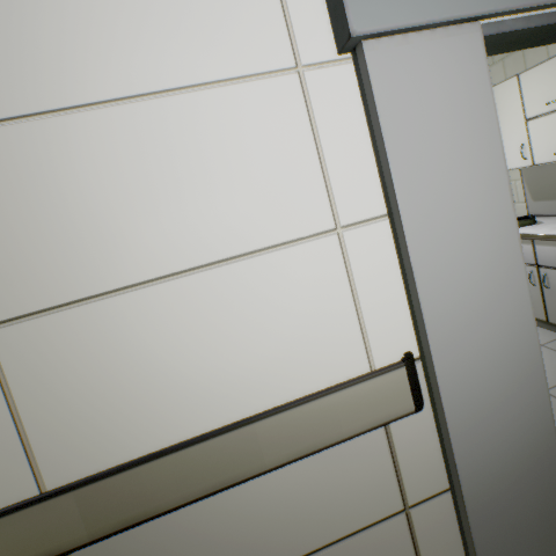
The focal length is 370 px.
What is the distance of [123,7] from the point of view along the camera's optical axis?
3.15ft

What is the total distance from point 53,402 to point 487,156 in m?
1.46

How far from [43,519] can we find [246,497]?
54 cm

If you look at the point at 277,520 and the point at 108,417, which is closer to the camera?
the point at 108,417

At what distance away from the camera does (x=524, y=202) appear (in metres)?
3.73

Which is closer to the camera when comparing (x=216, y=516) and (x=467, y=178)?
(x=467, y=178)

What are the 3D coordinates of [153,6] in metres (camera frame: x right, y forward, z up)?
(-0.34, 0.97, 0.74)

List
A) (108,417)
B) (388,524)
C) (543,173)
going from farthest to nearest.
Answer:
(543,173)
(388,524)
(108,417)

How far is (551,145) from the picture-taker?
2769mm

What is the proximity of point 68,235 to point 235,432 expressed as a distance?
722 mm

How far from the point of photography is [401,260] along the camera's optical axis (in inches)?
46.0

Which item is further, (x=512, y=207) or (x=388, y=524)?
(x=388, y=524)

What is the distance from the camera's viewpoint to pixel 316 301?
3.85 ft

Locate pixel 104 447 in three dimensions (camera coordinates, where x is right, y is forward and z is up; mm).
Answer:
(-482, 1142, -470)

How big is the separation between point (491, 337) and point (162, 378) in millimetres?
1040

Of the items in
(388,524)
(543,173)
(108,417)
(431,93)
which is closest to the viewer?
(431,93)

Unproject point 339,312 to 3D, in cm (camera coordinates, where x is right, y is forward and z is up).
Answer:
(20, 119, -10)

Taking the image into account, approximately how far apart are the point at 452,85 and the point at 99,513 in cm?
159

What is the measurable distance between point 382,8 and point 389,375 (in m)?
1.08

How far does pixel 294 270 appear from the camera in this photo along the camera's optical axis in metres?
1.15

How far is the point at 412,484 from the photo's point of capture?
1.33 meters

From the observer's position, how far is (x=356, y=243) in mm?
1163

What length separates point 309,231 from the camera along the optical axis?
113cm
